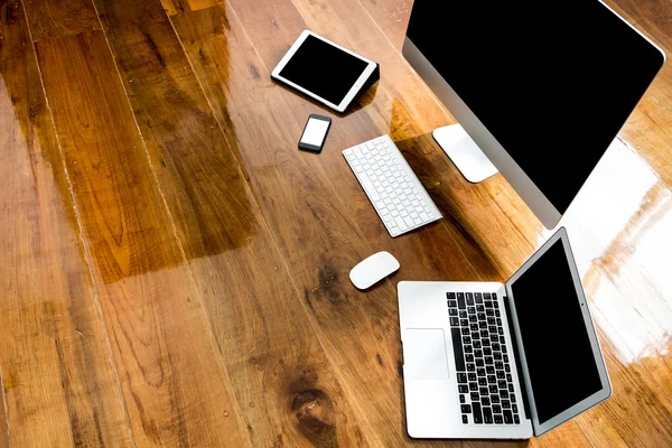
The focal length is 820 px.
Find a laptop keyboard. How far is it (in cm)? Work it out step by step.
Location: (482, 360)
Opposite edges: (468, 292), (494, 423)
Apparent size = sqrt((494 - 468)**2 + (423 - 292)**2) = 134 px
Actual size ~ 26.5 cm
Depth = focal length * actual size / apparent size = 820 * 26.5 / 134 = 162.2 cm
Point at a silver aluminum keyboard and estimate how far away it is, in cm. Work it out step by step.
Location: (391, 185)
Opposite edges: (361, 143), (420, 225)
Apparent size = sqrt((420 - 361)**2 + (225 - 143)**2) = 101 px
Actual size ~ 22.8 cm
Depth = focal length * actual size / apparent size = 820 * 22.8 / 101 = 185.1 cm
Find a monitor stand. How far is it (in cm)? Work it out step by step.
Location: (464, 152)
Opposite edges: (440, 128), (487, 177)
Apparent size = sqrt((487 - 440)**2 + (177 - 128)**2) = 68 px
Actual size ~ 15.8 cm
Depth = focal length * actual size / apparent size = 820 * 15.8 / 68 = 190.5 cm
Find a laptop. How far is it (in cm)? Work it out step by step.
Location: (501, 351)
Opposite edges: (404, 386), (590, 319)
Apparent size = sqrt((590 - 404)**2 + (386 - 319)**2) = 198 px
Actual size ~ 38.6 cm
Depth = focal length * actual size / apparent size = 820 * 38.6 / 198 = 159.9 cm
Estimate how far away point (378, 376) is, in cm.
165.8
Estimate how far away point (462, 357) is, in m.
1.637
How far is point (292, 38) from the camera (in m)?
2.114
